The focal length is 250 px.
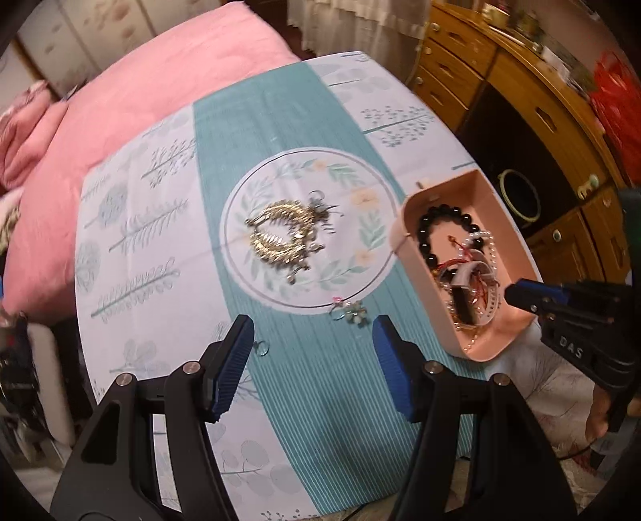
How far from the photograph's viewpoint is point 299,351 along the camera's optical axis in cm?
22.8

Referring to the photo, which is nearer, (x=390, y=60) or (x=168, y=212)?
(x=168, y=212)

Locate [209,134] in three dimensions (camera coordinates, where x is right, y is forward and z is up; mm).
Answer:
(-163, 327, 183)

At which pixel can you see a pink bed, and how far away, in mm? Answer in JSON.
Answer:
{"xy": [140, 100], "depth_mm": 611}

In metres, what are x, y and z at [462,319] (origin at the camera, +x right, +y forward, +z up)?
(0.148, 0.210, -0.067)

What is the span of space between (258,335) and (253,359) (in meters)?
0.025

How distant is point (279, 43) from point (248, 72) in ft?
0.828

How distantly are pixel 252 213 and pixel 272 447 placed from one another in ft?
0.863

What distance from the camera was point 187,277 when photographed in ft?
0.845

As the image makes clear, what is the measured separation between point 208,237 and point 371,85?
354 mm

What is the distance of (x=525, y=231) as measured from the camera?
0.775 m

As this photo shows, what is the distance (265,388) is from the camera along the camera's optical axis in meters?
0.217

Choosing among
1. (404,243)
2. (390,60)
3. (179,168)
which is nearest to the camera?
(404,243)

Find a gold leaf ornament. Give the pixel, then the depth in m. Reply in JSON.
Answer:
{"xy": [277, 241], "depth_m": 0.264}

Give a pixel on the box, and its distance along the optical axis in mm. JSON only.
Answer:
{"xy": [417, 281], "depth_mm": 226}

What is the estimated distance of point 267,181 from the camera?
0.949 ft

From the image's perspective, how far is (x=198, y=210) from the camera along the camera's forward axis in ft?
0.932

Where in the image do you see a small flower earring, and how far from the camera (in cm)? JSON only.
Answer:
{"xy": [355, 315], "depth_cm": 23.5}

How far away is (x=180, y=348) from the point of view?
233 mm

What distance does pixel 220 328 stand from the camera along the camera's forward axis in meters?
0.238

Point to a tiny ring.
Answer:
(261,348)

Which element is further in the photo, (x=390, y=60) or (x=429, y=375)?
(x=390, y=60)
